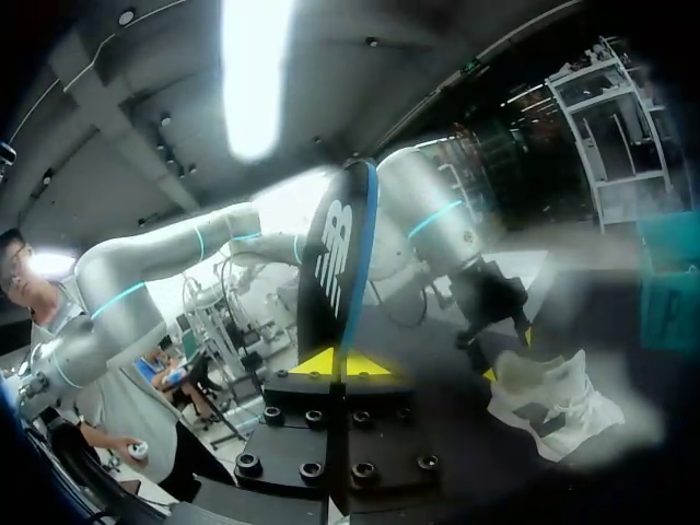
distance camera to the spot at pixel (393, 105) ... 11.3 ft.
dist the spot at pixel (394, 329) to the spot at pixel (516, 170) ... 15.1 ft.
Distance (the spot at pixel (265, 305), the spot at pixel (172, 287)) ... 6.6 ft.
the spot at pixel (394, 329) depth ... 2.6 ft.
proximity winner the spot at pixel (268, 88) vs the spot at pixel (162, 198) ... The spot at pixel (268, 88).
